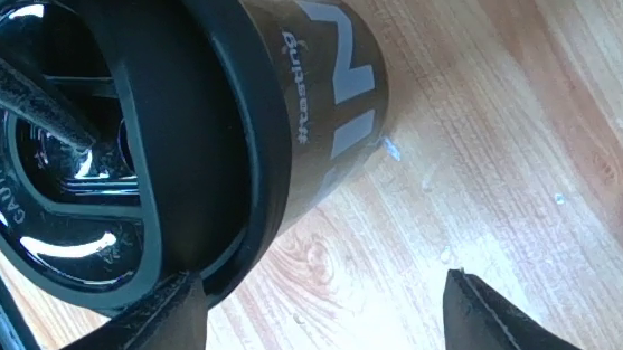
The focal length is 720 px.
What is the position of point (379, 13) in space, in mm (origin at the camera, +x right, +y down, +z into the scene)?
(21, -49, 224)

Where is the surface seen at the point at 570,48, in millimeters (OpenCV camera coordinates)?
(72, -35, 199)

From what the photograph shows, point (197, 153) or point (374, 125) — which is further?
point (374, 125)

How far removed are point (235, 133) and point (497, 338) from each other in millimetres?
63

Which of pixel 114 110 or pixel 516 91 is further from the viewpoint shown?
pixel 516 91

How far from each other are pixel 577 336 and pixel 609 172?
0.052 metres

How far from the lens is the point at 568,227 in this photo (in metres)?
0.210

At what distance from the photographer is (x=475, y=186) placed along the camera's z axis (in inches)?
8.72

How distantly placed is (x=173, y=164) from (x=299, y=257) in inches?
5.30

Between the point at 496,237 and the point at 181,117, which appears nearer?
the point at 181,117

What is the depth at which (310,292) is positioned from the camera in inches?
10.26

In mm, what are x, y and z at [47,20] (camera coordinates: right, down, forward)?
(-51, -30, 142)

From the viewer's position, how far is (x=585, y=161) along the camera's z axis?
204mm

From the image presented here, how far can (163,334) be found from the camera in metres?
0.111

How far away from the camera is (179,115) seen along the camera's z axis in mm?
131

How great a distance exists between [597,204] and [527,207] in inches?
0.79

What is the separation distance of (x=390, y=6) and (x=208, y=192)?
11.1cm

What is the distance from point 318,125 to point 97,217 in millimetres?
52

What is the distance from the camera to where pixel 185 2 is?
0.450ft

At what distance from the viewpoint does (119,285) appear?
143mm

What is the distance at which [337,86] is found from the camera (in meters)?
0.175
